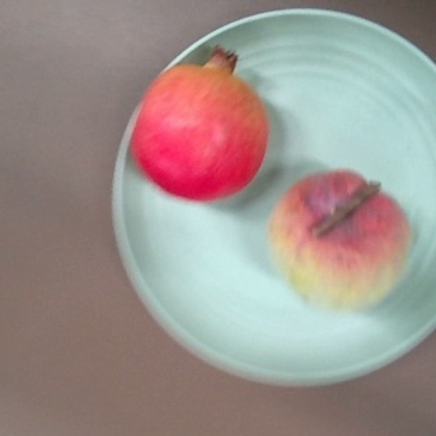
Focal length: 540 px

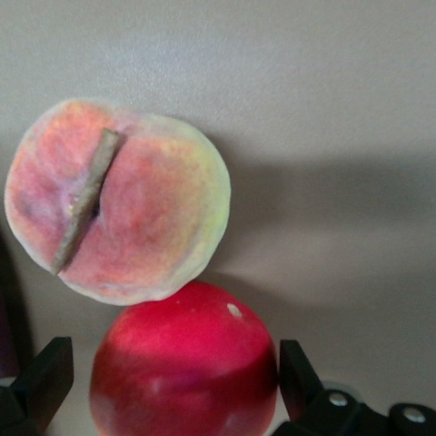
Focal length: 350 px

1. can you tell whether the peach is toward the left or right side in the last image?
left
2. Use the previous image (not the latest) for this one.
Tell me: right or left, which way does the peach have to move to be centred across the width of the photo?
left
